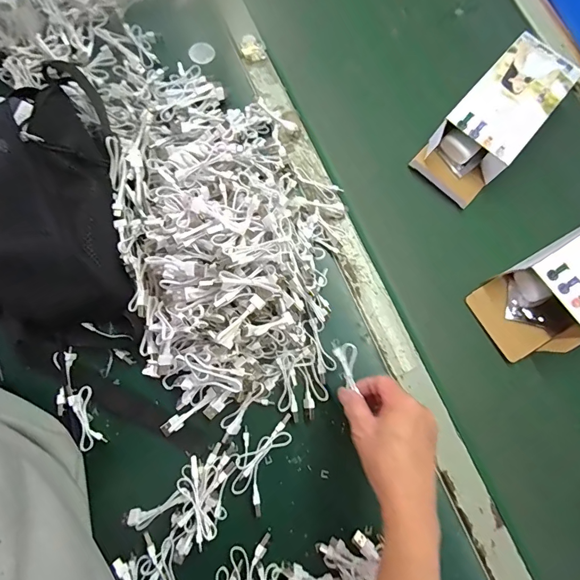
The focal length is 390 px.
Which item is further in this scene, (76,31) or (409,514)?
(76,31)

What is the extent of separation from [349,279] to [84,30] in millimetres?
481

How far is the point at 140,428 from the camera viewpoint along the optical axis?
0.425 meters

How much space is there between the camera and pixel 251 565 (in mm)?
389

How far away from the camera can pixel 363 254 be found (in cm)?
49.3

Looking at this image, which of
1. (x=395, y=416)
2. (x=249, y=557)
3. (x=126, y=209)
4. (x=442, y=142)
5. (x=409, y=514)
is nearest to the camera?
(x=409, y=514)

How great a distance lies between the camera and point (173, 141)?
47.8 centimetres

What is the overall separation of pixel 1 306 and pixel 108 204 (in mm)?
165

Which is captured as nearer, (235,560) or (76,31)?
(235,560)

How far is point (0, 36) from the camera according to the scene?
489 millimetres

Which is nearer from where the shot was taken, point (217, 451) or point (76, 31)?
point (217, 451)

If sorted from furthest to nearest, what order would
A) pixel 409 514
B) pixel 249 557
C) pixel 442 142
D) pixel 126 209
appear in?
1. pixel 442 142
2. pixel 126 209
3. pixel 249 557
4. pixel 409 514

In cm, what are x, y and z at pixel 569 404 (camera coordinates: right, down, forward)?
(34.4, 14.1, 48.5)

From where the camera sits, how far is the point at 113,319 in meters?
0.443

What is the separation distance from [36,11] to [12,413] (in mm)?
476

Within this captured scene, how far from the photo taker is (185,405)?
426mm

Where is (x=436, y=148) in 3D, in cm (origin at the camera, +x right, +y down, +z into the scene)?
(19.4, -18.8, 52.2)

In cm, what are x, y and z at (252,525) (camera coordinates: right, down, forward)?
(-3.9, 24.3, 40.4)

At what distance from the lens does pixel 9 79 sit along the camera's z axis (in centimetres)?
50.2

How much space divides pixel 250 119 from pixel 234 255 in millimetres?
212

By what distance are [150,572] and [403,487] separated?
0.892 ft

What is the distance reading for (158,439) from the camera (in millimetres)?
422

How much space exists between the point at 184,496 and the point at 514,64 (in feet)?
2.157
